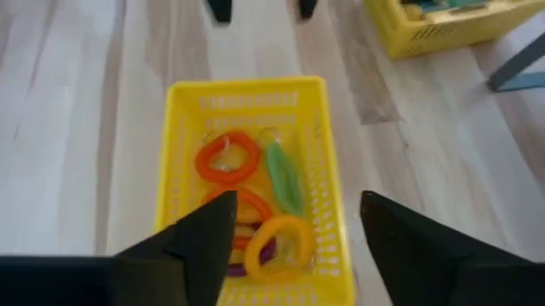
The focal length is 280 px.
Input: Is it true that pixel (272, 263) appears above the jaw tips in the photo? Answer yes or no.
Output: no
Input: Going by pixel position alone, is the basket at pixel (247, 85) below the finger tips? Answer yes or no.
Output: no
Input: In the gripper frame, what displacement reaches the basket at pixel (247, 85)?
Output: 3.0 centimetres to the left / 3.2 centimetres up / 10.7 centimetres forward
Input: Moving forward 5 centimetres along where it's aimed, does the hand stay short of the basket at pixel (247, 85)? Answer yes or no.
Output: yes
